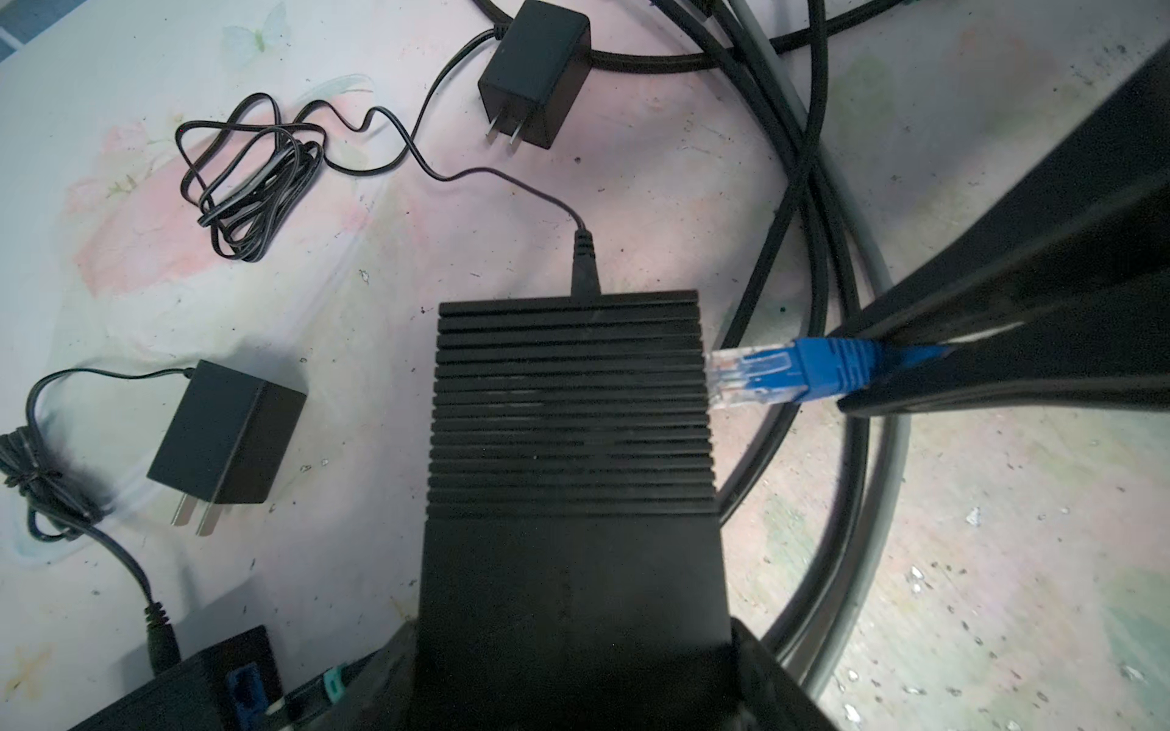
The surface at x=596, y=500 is 8.1 centimetres above the table.
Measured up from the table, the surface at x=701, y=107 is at 0.0 centimetres.
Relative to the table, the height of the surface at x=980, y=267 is 9.6 centimetres.
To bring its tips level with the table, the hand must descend 7.1 centimetres.
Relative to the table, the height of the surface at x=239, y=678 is 1.6 centimetres.
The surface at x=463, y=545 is 8.3 centimetres above the table.
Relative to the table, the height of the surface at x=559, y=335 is 8.1 centimetres.
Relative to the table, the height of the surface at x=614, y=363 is 8.1 centimetres.
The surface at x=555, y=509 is 8.2 centimetres above the table.
